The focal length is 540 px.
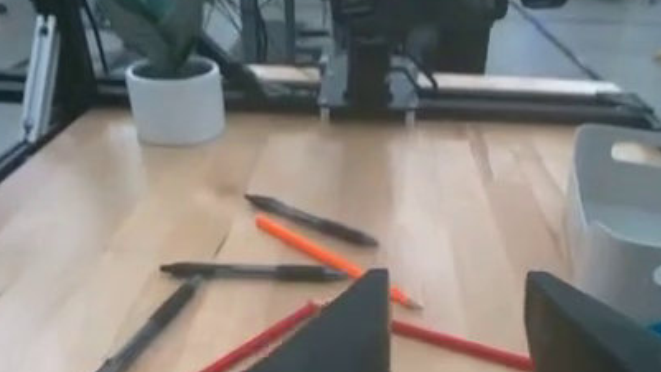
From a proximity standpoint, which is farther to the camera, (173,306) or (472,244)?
(472,244)

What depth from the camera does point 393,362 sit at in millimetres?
340

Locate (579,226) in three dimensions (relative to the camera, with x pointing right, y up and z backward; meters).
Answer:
(0.190, -0.030, -0.386)

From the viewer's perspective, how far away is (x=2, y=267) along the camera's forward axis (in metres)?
0.436

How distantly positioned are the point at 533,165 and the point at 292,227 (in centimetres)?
28.6

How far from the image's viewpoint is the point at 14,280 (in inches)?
16.62

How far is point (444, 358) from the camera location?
1.118ft

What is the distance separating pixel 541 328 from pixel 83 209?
19.30 inches

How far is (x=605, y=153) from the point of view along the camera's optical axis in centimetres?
47.0

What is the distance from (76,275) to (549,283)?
0.407 m

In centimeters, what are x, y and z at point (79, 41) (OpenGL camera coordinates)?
(-29.4, 17.0, -68.7)

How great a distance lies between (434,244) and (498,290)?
0.074 meters

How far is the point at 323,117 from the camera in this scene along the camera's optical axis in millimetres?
690

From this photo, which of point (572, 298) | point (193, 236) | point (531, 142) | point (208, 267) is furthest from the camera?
point (531, 142)

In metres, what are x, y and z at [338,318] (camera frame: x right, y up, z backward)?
(0.001, -0.020, -0.079)

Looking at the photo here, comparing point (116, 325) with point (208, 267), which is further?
point (208, 267)

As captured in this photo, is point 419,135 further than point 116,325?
Yes

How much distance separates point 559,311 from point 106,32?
71.1cm

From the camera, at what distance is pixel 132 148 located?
618 mm

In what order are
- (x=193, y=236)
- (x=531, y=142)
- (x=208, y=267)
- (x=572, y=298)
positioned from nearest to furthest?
1. (x=572, y=298)
2. (x=208, y=267)
3. (x=193, y=236)
4. (x=531, y=142)

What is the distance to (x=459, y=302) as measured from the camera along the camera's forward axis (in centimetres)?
38.9

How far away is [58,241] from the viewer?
0.466 metres

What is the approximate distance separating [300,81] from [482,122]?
25.2 cm
